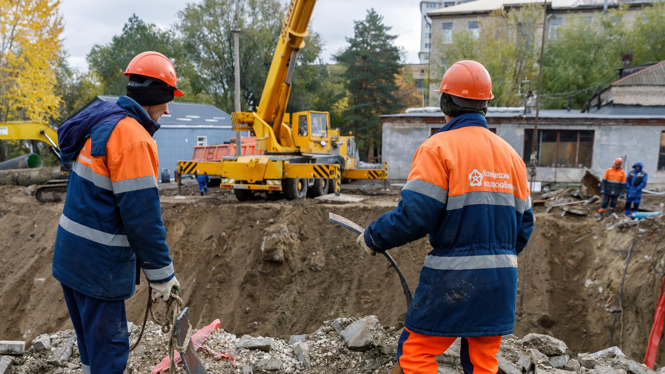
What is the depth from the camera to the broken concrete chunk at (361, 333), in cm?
387.5
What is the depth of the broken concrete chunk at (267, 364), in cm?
375.2
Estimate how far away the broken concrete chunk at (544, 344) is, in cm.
359.6
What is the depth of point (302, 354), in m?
3.863
